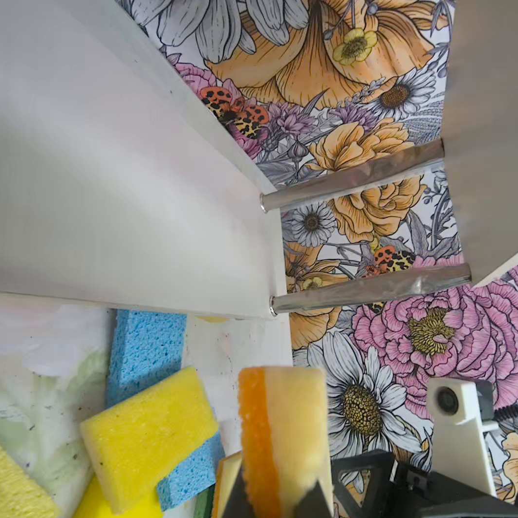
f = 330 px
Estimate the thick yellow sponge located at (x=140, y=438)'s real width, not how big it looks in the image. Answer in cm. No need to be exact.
Somewhere near 7 cm.
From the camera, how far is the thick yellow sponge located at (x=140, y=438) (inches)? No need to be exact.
Depth: 11 in.
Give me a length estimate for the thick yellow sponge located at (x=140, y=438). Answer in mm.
Approximately 112 mm.
